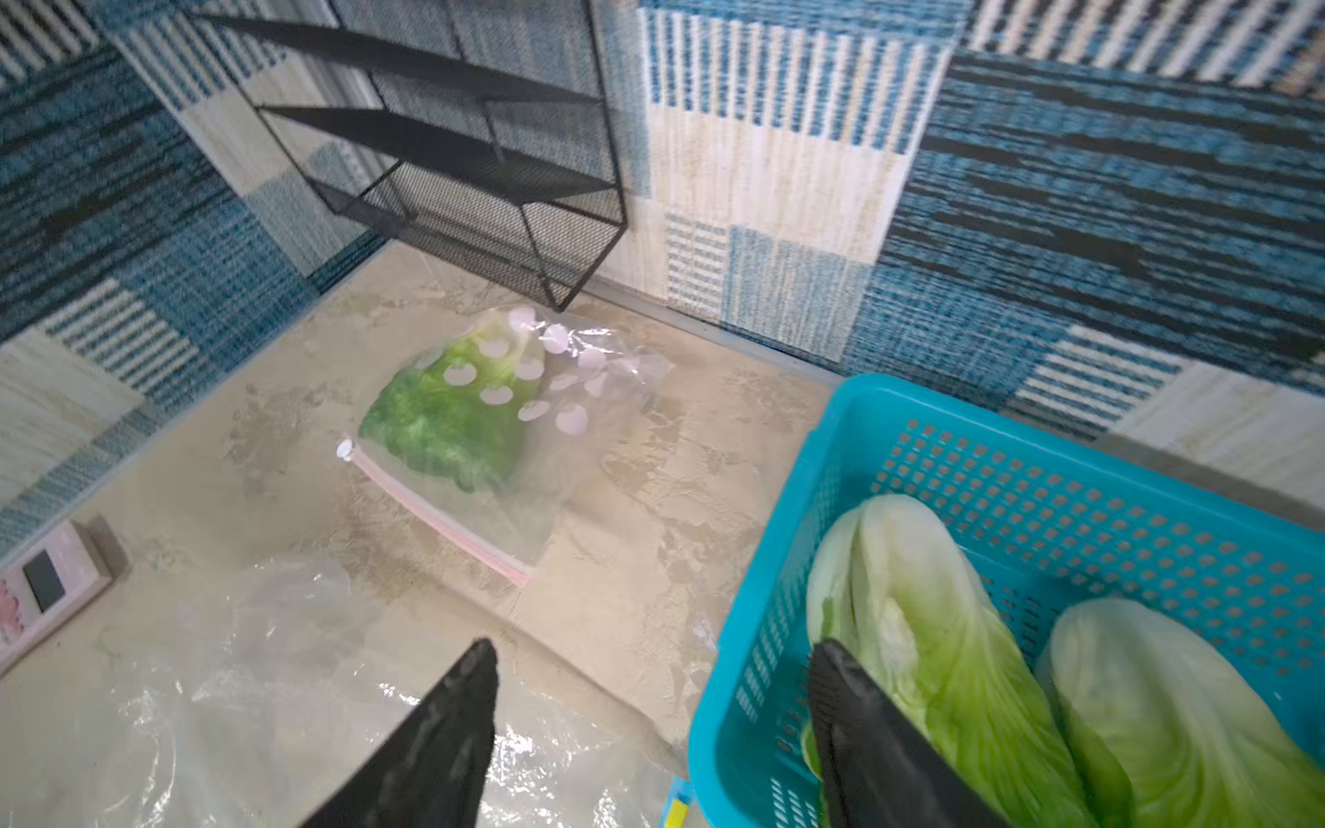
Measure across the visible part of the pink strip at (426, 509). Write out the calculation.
Physical span ≈ 18.0 cm
Endpoints: (350, 454), (527, 582)
Span in the image = √((527 - 350)² + (582 - 454)²) = 218 px
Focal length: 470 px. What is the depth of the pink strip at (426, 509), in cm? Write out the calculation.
Depth = focal length × physical span / span in the image = 470 × 18.0 / 218 = 38.8 cm
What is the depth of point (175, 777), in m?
0.32
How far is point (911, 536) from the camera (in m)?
0.28
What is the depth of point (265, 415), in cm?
48.7
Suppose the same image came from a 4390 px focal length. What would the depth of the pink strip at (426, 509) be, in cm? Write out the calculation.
Depth = focal length × physical span / span in the image = 4390 × 18.0 / 218 = 362.5 cm
